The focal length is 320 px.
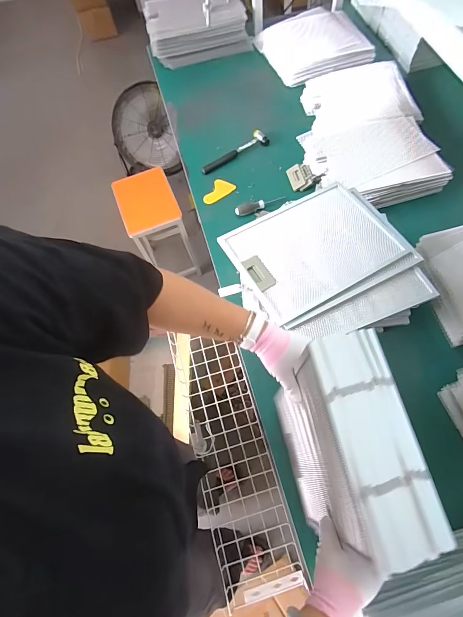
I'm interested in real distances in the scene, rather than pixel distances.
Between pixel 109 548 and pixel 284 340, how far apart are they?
34.5 centimetres

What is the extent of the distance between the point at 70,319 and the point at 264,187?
2.829 feet

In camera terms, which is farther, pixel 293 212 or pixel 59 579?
pixel 293 212

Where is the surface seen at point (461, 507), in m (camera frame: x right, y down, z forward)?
(0.459, 0.397, 0.569)

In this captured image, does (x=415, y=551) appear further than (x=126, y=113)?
No

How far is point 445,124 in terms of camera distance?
1.194m

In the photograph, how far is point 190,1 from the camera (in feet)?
4.205

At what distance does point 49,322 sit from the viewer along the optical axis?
0.885 feet

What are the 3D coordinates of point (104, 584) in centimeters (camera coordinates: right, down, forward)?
(-9.3, 20.3, 22.2)

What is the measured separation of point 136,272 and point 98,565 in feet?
1.034

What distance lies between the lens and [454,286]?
69.5 cm

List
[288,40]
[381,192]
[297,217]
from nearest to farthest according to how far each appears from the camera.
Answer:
[297,217], [381,192], [288,40]

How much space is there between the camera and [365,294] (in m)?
0.650

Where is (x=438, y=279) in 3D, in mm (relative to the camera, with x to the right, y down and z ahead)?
(462, -63, 690)

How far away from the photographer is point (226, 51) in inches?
51.72

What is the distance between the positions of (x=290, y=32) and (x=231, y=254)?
1081 millimetres

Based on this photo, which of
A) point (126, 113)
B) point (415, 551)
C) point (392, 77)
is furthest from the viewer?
point (126, 113)

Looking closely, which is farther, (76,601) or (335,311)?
(335,311)

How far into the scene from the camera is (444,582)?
36.9 centimetres

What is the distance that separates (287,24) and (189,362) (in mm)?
1292

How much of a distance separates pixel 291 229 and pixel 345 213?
13.0 centimetres

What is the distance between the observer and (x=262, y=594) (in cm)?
67.2

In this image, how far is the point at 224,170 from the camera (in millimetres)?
1072
